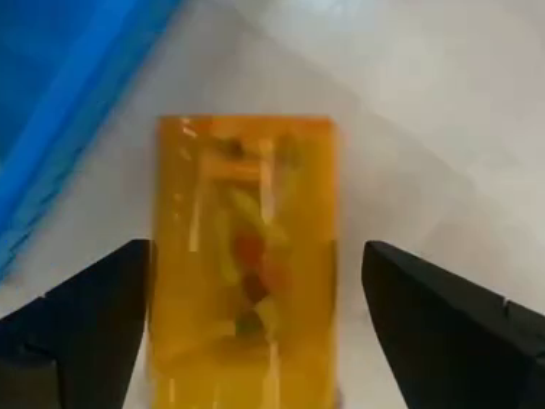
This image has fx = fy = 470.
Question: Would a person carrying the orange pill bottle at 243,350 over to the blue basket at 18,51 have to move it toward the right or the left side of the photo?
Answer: Left.

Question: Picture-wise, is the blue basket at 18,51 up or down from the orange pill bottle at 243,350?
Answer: Up.

